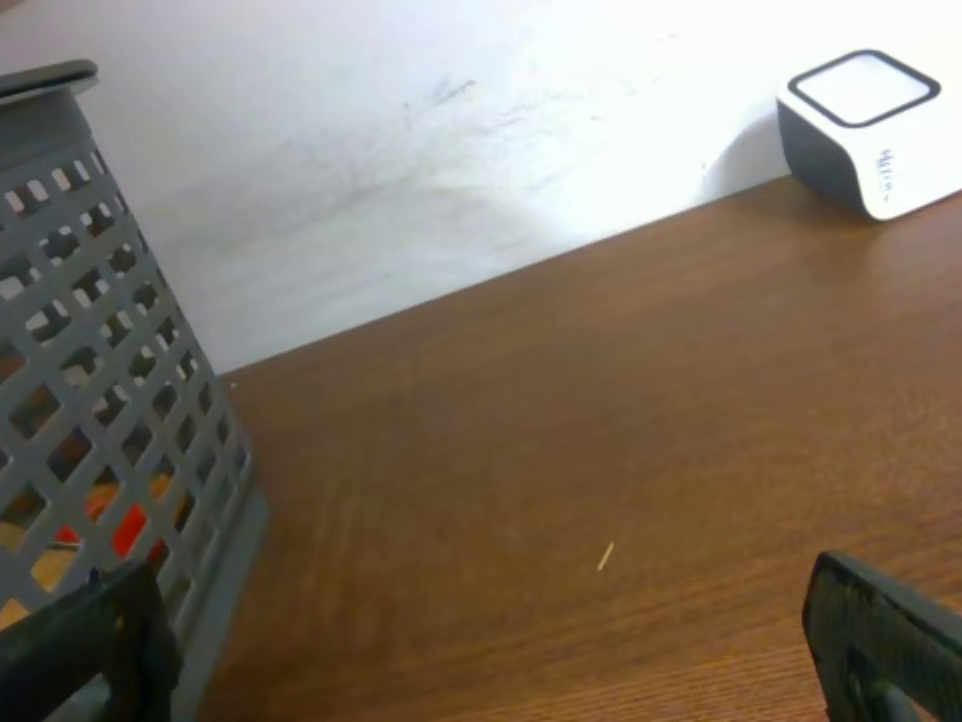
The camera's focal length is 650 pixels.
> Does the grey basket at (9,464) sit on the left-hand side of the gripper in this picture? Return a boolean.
true
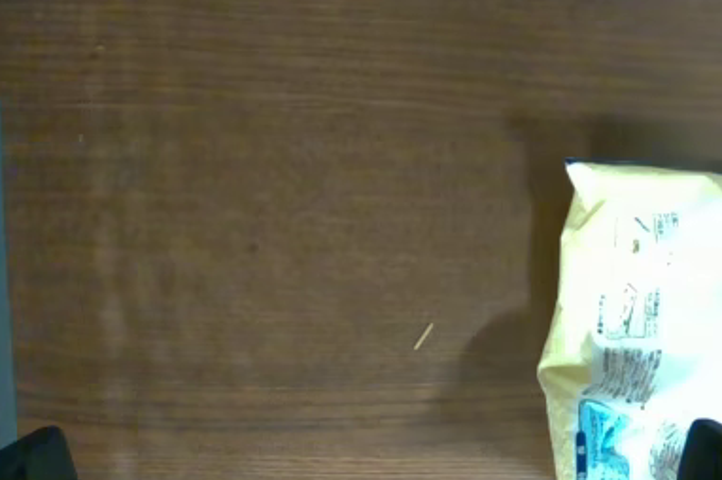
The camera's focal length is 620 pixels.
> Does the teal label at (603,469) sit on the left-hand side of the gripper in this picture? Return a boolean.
false
